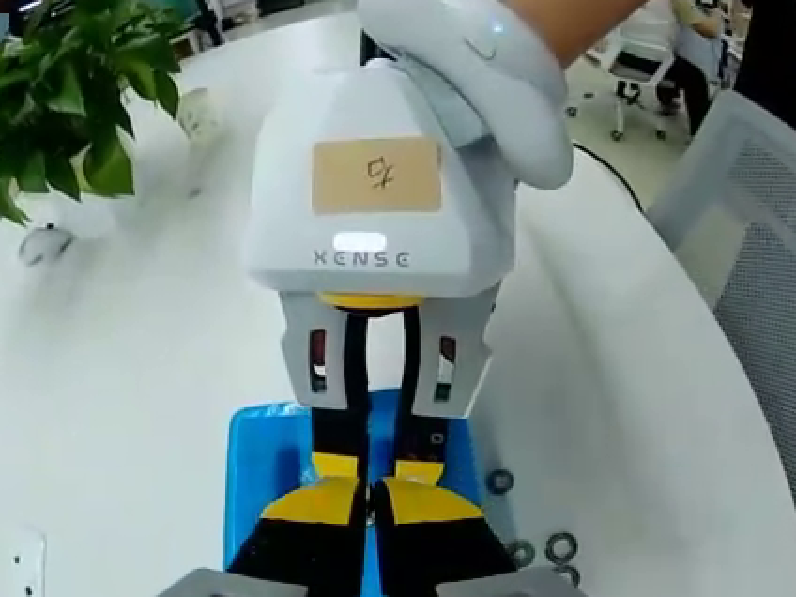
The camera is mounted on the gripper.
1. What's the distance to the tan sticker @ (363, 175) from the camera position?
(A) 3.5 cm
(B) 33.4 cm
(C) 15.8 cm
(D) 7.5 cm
(D) 7.5 cm
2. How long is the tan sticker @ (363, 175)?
2.4 cm
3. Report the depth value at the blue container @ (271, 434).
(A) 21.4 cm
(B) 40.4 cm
(A) 21.4 cm
